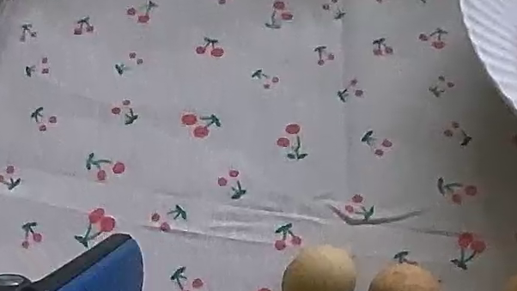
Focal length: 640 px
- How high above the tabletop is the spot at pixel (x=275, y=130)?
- Its height is 0.0 cm.
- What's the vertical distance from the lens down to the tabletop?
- The camera is at 23.6 cm.
